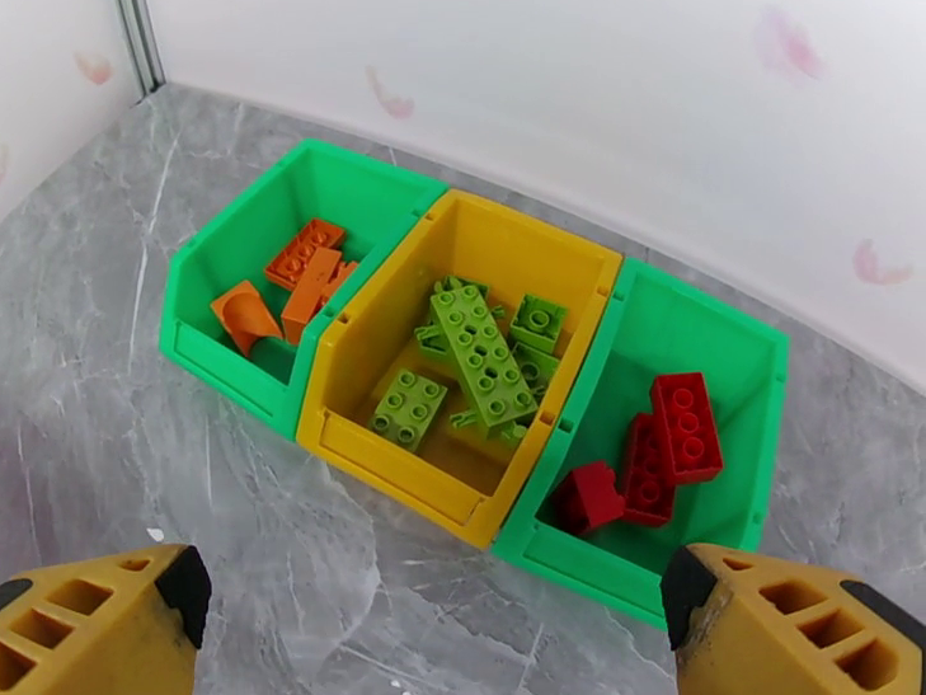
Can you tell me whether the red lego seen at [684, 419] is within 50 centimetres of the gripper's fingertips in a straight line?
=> Yes
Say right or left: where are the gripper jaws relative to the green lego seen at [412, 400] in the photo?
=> right
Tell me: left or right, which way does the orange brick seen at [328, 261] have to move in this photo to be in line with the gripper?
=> right
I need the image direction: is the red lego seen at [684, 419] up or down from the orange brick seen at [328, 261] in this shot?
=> down
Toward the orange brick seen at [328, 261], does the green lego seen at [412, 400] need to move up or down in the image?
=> up
